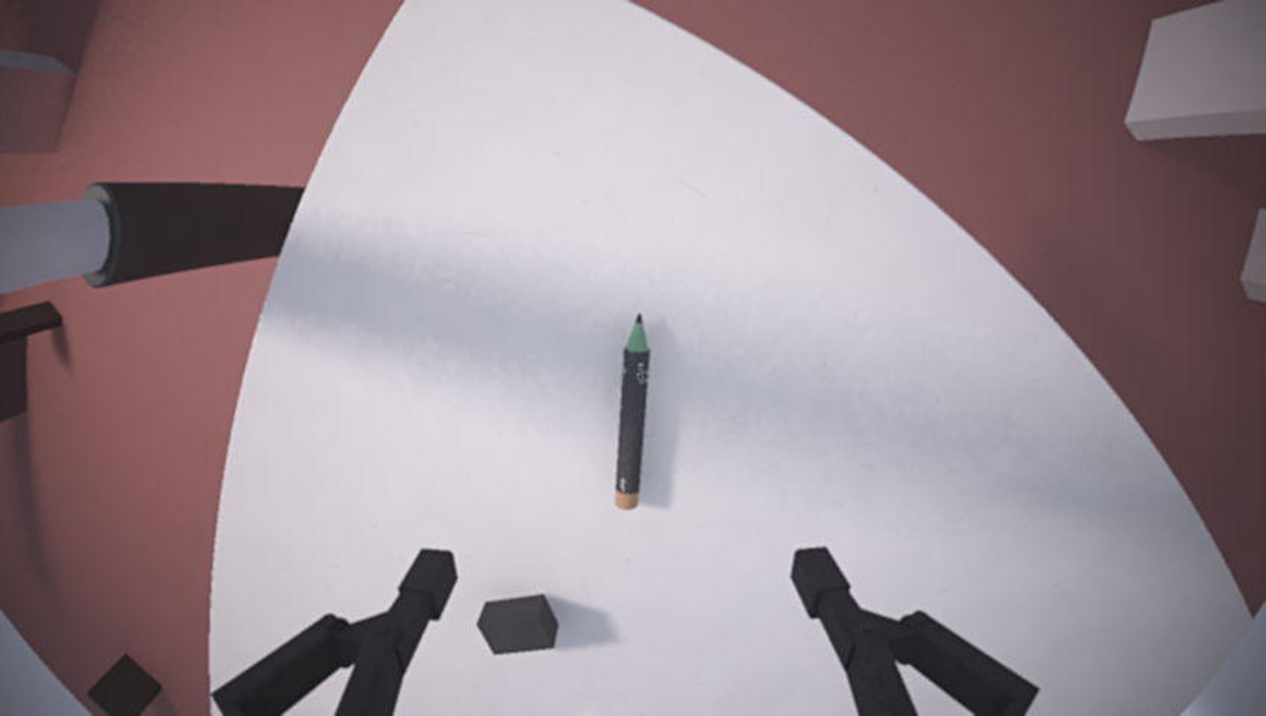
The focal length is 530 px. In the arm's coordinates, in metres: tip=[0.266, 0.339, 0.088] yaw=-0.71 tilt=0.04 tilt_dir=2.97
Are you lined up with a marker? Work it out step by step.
Marker: at (632, 418)
Where the gripper would land: (633, 406)
Error right in the picture ~ -0.001 m
Error up in the picture ~ -0.007 m
Picture right, in the arm's axes = (cos(yaw), sin(yaw)) = (cos(-0.71), sin(-0.71)) = (0.758, -0.652)
Picture up, in the arm's axes = (-sin(yaw), cos(yaw)) = (0.652, 0.758)
Move = error right * picture right + error up * picture up = -0.001 * (0.758, -0.652) + (-0.007) * (0.652, 0.758) = (-0.005, -0.005) m
Target = tip + move = (0.266, 0.339) + (-0.005, -0.005) = (0.261, 0.334) m
Length of the move = sqrt((-0.005)**2 + (-0.005)**2) = 0.007 m
Lined up (within 0.02 m)? 0.007 < 0.02, so yes
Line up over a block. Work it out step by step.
Block: at (518, 625)
Where the gripper would land: (633, 406)
Error right in the picture ~ -0.077 m
Error up in the picture ~ -0.157 m
Picture right, in the arm's axes = (cos(yaw), sin(yaw)) = (cos(-0.71), sin(-0.71)) = (0.758, -0.652)
Picture up, in the arm's axes = (-sin(yaw), cos(yaw)) = (0.652, 0.758)
Move = error right * picture right + error up * picture up = -0.077 * (0.758, -0.652) + (-0.157) * (0.652, 0.758) = (-0.161, -0.069) m
Target = tip + move = (0.266, 0.339) + (-0.161, -0.069) = (0.105, 0.270) m
Length of the move = sqrt((-0.161)**2 + (-0.069)**2) = 0.175 m
Already lined up (within 0.02 m)? 0.175 >= 0.02, so no
